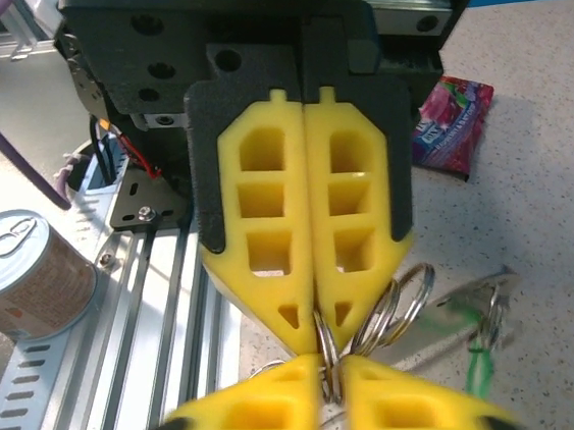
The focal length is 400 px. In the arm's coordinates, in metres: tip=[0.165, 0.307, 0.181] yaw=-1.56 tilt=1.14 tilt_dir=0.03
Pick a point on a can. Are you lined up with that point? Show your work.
Can: at (42, 274)
Going straight down, the gripper lands: below the picture
Gap right in the picture ≈ -0.196 m
Gap up in the picture ≈ 0.108 m
Picture right, in the arm's axes = (cos(yaw), sin(yaw)) = (cos(-1.56), sin(-1.56)) = (0.011, -1.000)
Picture up, in the arm's axes = (-sin(yaw), cos(yaw)) = (1.000, 0.011)
Move = gap right * picture right + gap up * picture up = -0.196 * (0.011, -1.000) + 0.108 * (1.000, 0.011) = (0.106, 0.197) m
Goal = tip + move = (0.165, 0.307) + (0.106, 0.197) = (0.271, 0.504) m
Distance to move = sqrt(0.106^2 + 0.197^2) = 0.224 m
Lined up (within 0.02 m)? 0.224 >= 0.02, so no
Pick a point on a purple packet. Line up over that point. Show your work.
Purple packet: at (453, 122)
Going straight down, the gripper lands: below the picture
Gap right in the picture ≈ 0.108 m
Gap up in the picture ≈ 0.278 m
Picture right, in the arm's axes = (cos(yaw), sin(yaw)) = (cos(-1.56), sin(-1.56)) = (0.011, -1.000)
Picture up, in the arm's axes = (-sin(yaw), cos(yaw)) = (1.000, 0.011)
Move = gap right * picture right + gap up * picture up = 0.108 * (0.011, -1.000) + 0.278 * (1.000, 0.011) = (0.279, -0.105) m
Goal = tip + move = (0.165, 0.307) + (0.279, -0.105) = (0.444, 0.202) m
Distance to move = sqrt(0.279^2 + (-0.105)^2) = 0.298 m
Already lined up (within 0.02 m)? 0.298 >= 0.02, so no
